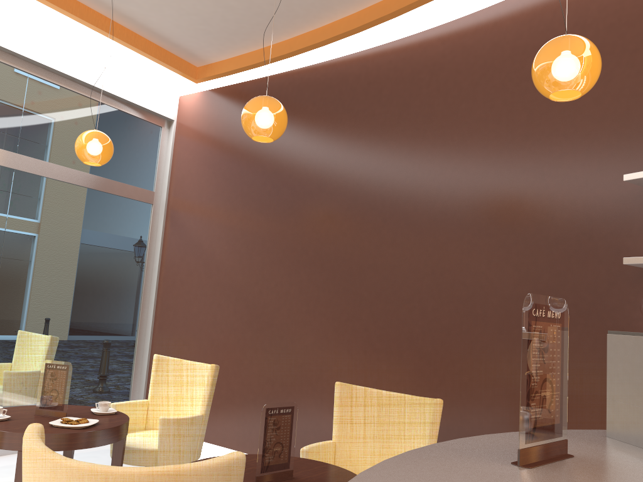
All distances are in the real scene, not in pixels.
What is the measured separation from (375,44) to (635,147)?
2.58m

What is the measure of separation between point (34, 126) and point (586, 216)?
467 cm

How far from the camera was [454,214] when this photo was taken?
413cm

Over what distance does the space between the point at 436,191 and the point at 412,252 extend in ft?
1.66

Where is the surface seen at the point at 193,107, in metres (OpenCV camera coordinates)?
(-1.44, -1.51, 6.29)

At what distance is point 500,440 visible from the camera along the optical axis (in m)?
1.61

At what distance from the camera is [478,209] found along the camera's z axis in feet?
13.1

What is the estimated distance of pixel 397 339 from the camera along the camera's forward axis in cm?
433

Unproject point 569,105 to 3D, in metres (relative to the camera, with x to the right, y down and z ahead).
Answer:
(1.59, -0.87, 3.57)

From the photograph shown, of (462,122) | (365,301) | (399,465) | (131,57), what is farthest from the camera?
(131,57)

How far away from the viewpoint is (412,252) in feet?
14.3

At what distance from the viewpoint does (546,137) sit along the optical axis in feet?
12.0

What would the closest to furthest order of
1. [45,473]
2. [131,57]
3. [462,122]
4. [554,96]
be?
[45,473] < [554,96] < [462,122] < [131,57]

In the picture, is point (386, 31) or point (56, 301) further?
point (56, 301)

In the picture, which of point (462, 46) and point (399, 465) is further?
point (462, 46)

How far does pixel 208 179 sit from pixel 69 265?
64.1 inches

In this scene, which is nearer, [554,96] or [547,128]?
[554,96]

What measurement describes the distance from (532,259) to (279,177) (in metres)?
2.63

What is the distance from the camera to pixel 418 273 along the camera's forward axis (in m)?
4.29

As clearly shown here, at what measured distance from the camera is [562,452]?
4.82ft

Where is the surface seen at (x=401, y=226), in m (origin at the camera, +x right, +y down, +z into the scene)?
(0.64, -0.11, 4.46)

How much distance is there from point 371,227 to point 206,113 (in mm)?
2598

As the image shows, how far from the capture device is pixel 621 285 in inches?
124
